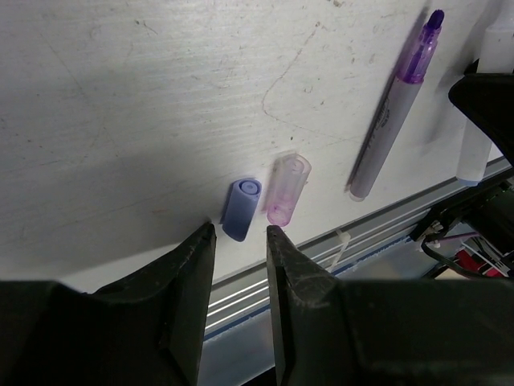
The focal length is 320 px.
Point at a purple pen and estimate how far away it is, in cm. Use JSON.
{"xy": [407, 82], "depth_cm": 12.6}
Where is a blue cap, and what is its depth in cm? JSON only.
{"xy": [245, 192], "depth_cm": 13.1}
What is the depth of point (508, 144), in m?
0.14
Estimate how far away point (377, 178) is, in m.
0.20
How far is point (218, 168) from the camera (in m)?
0.12
